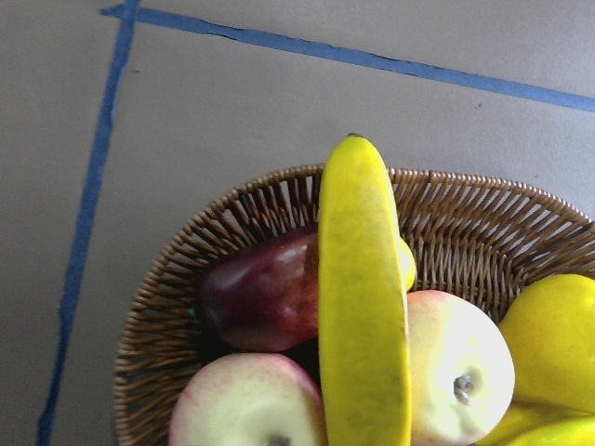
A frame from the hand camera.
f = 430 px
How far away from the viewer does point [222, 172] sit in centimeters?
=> 27.5
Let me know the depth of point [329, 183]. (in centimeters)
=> 20.5
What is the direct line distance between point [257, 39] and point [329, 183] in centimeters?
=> 13.6
